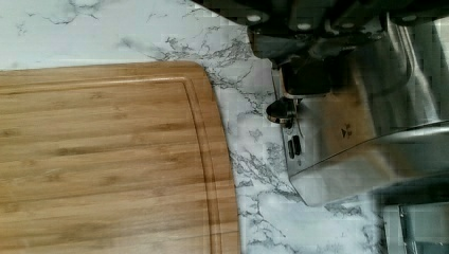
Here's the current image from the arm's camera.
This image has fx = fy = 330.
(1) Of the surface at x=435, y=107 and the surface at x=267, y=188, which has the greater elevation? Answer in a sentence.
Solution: The one that's higher is the surface at x=435, y=107.
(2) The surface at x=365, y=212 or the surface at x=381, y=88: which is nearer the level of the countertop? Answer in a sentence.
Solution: Of the surface at x=365, y=212 and the surface at x=381, y=88, the surface at x=365, y=212 is lower.
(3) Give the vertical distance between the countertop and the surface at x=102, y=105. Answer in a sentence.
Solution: The surface at x=102, y=105 is 1.8 centimeters above the countertop.
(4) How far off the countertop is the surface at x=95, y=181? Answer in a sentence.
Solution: Measured up from the countertop, the surface at x=95, y=181 is at 1.9 centimeters.
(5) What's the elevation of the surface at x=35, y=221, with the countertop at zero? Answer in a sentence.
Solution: Measured up from the countertop, the surface at x=35, y=221 is at 1.9 centimeters.
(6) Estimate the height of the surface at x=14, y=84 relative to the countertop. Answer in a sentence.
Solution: The surface at x=14, y=84 is 1.9 centimeters above the countertop.
